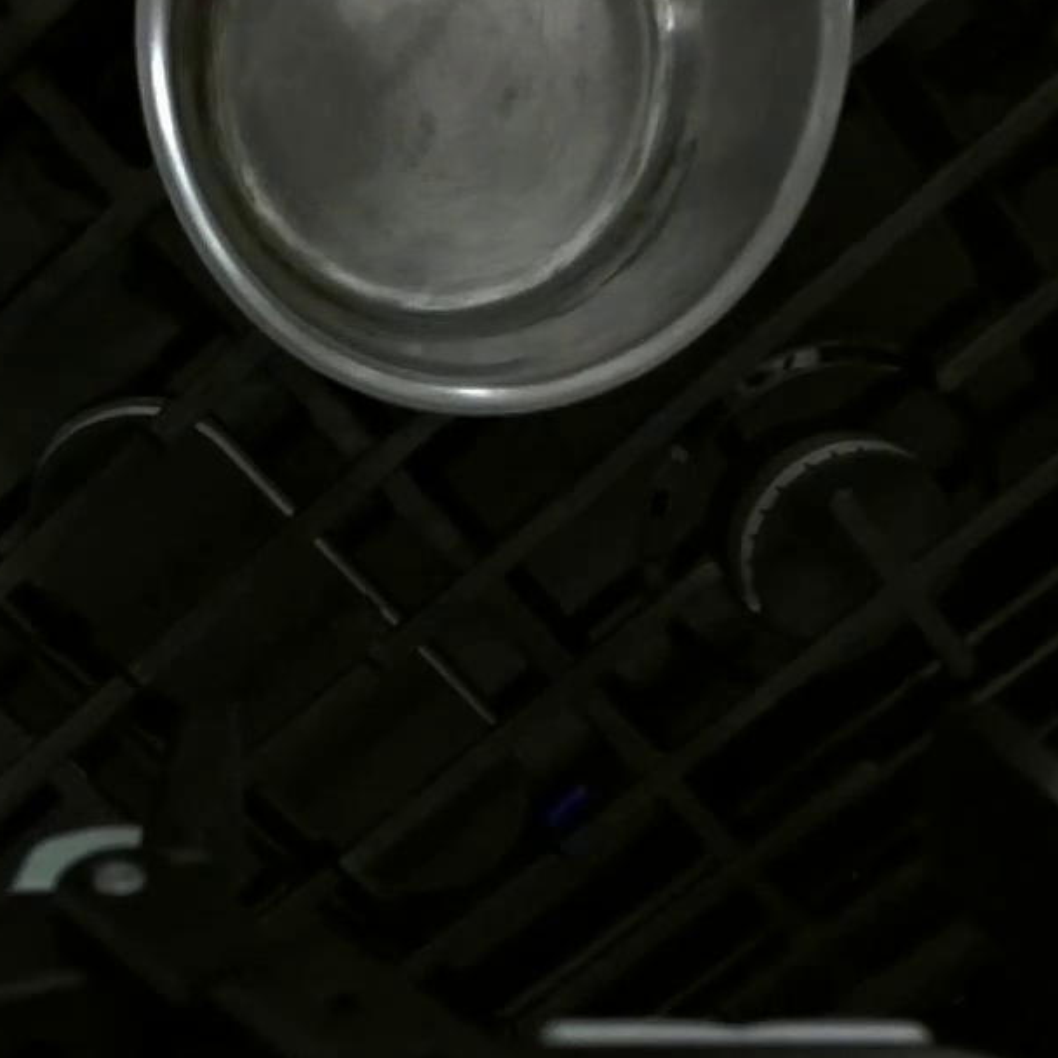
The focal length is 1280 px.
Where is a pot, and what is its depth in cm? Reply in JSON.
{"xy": [442, 138], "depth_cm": 35.2}
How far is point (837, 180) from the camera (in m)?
0.402
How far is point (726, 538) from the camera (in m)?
0.465
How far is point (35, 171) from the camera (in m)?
0.393
